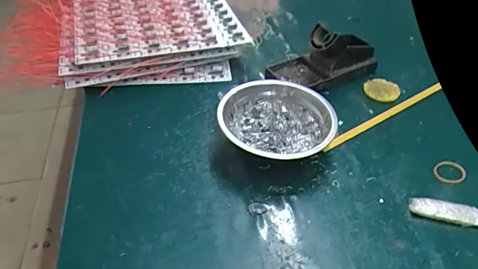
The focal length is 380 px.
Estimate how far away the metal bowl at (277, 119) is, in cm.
41.8
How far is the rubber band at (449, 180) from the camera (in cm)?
39.5
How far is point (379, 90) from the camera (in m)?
0.495
